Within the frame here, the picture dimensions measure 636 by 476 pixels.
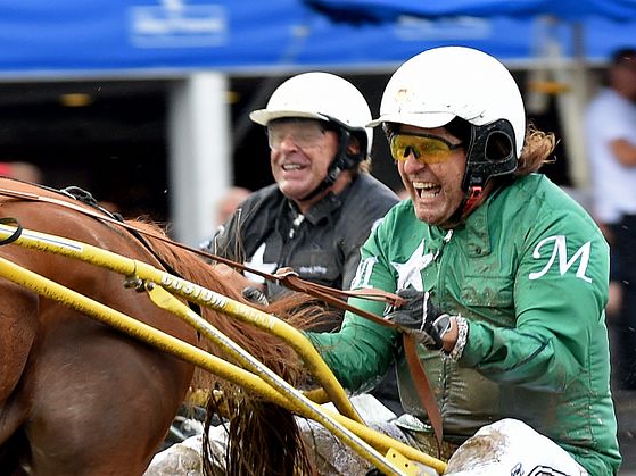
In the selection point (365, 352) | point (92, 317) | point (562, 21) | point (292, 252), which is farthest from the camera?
point (562, 21)

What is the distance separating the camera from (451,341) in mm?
7268

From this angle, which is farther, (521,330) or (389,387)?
(389,387)

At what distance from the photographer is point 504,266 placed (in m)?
7.94

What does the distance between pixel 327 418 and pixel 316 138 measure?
3.33 m

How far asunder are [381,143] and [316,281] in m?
7.72

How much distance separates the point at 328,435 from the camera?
880cm

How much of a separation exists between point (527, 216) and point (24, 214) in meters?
1.50

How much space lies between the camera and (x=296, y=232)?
421 inches

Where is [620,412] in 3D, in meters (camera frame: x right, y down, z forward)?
(1.46, 0.85, 14.18)

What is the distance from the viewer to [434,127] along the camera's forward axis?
794 centimetres

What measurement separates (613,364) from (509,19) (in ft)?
7.53

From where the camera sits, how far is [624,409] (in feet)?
46.4

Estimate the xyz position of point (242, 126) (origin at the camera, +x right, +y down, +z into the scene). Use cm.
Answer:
(-47, -70, 1839)

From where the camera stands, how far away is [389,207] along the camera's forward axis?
1052 centimetres

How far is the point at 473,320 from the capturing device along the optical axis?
8068 mm

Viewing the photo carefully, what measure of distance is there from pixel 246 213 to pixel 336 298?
3.11 m

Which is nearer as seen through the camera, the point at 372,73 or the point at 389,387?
the point at 389,387

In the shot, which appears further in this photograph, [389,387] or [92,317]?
[389,387]

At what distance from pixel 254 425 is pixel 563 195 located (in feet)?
3.70

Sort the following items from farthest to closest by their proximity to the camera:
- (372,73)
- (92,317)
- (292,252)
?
1. (372,73)
2. (292,252)
3. (92,317)

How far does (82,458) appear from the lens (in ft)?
23.7

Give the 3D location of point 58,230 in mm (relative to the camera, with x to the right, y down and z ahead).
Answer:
(-637, -20, 7222)
